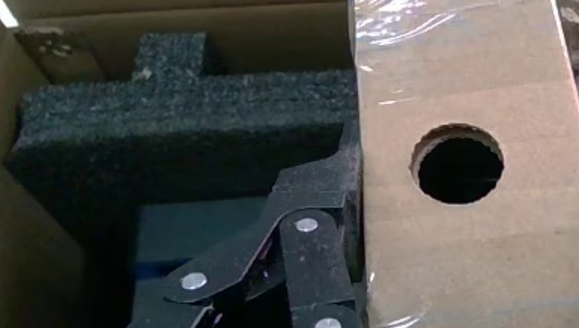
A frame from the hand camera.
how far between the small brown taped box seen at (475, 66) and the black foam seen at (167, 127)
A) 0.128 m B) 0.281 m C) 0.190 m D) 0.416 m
B
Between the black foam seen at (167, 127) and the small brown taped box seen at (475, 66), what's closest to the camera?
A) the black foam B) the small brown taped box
B
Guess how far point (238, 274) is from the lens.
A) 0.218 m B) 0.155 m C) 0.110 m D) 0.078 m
C
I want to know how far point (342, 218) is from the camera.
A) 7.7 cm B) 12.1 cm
B
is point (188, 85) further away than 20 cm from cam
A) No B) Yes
B
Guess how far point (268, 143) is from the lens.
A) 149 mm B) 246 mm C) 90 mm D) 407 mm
D
